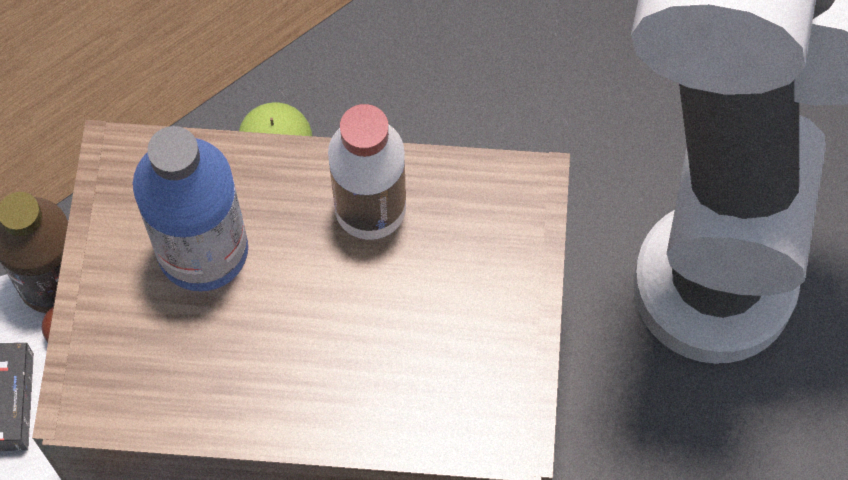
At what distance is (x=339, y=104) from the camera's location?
1533mm

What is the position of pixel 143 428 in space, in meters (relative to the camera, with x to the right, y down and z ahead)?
(-0.182, 0.122, 1.195)

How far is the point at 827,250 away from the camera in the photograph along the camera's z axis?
1.480m

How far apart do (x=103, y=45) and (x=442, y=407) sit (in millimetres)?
1504

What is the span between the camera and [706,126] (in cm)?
114.9

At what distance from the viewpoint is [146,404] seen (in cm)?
120.2

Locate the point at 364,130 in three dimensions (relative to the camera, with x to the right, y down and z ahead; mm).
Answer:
(-37, -68, 1141)

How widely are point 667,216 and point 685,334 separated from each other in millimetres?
100

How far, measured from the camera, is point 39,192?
2.493 meters

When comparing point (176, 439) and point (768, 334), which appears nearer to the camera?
point (176, 439)

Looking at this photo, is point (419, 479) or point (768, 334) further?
point (768, 334)

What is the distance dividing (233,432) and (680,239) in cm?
33.4

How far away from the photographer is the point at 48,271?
1.387 m

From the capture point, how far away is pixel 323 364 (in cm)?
121.2

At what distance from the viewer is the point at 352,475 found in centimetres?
120.1

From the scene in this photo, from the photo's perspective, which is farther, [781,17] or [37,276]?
[37,276]

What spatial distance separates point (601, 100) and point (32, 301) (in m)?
0.491
